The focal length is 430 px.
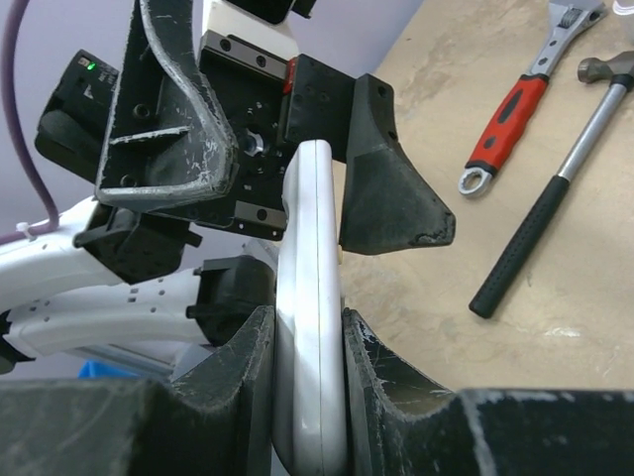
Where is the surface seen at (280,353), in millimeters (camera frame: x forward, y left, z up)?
(120, 10, -32)

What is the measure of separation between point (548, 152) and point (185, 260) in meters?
0.542

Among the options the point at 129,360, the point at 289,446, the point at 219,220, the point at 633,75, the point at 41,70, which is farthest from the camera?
the point at 129,360

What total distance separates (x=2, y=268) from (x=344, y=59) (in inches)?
21.67

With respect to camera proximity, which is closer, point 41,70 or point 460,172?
point 460,172

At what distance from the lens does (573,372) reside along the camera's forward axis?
280 millimetres

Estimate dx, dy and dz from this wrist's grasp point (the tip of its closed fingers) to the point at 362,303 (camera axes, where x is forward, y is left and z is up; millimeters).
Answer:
(312, -50, -42)

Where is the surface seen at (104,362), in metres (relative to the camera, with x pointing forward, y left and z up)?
(0.701, 0.349, -0.204)

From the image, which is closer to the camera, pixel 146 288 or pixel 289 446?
pixel 289 446

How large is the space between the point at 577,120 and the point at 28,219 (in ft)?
2.200

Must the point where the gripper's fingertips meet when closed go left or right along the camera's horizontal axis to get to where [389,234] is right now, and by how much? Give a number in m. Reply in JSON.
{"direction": "right", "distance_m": 0.036}

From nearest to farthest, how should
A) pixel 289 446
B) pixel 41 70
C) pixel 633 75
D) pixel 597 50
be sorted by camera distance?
pixel 289 446, pixel 633 75, pixel 597 50, pixel 41 70

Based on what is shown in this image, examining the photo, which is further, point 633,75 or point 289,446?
point 633,75

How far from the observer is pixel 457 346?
1.159 feet

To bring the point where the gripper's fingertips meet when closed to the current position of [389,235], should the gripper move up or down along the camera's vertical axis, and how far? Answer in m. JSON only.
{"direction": "up", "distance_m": 0.029}

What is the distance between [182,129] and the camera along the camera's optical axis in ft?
0.483

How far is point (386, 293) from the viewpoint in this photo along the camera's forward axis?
17.34 inches

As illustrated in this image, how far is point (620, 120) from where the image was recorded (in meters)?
0.338

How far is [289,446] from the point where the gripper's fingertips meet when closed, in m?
0.048

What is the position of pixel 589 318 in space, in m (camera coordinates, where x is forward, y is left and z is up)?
(0.288, -0.185, -0.055)

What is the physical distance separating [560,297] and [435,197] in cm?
18.9

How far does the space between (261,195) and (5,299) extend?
0.971 ft

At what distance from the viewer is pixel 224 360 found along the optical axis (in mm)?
92

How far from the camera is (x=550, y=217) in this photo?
336 mm

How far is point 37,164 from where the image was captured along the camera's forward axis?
57.7 cm

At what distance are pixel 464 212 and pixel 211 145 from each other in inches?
13.17

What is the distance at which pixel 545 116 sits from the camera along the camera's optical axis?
0.396 meters
